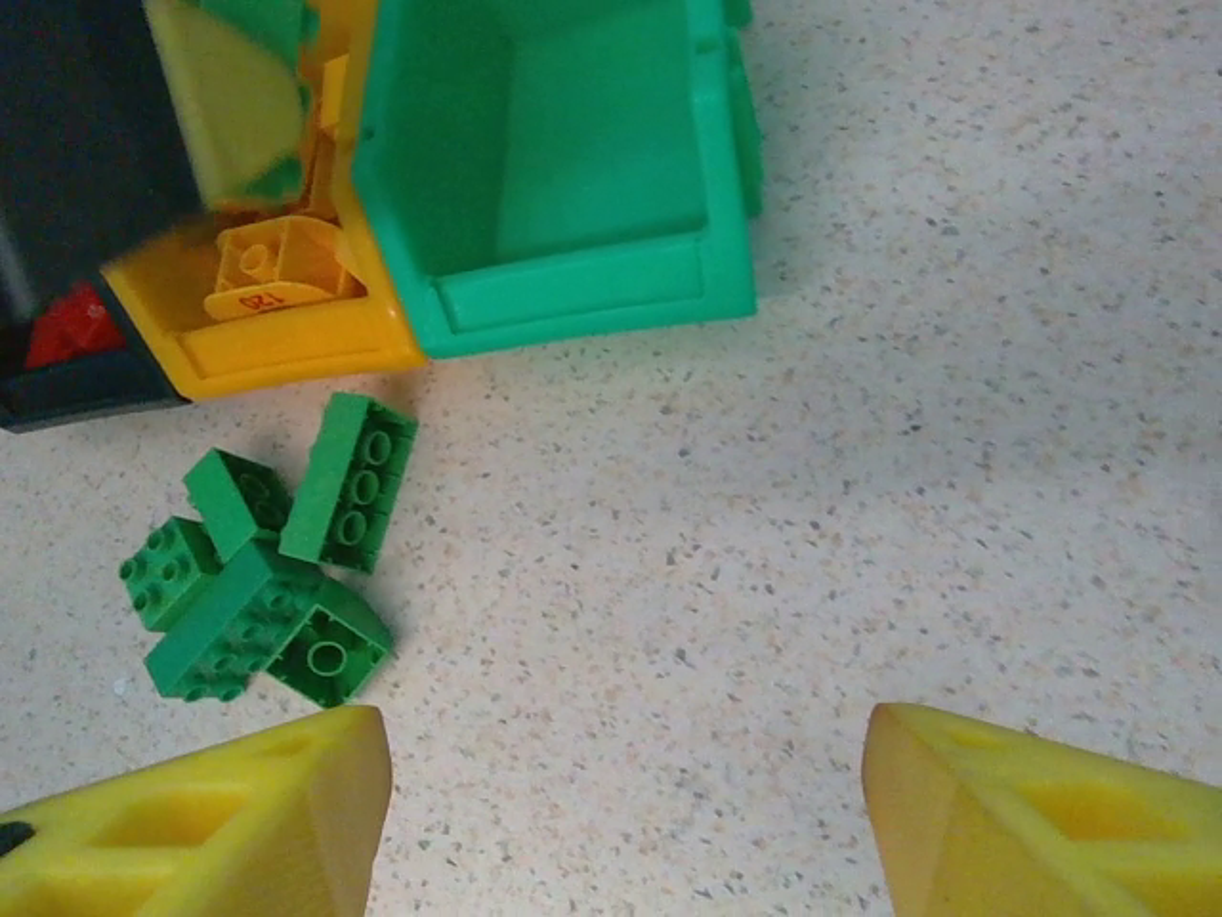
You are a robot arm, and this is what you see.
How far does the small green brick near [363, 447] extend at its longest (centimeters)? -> 6.2 centimeters end to end.
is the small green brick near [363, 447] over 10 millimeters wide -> Yes
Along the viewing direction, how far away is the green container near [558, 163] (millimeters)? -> The green container near [558, 163] sits about 311 millimeters away.
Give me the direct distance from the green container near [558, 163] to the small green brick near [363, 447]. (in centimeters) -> Straight line: 14.2 centimeters.
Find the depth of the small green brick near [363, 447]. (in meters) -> 0.278 meters.
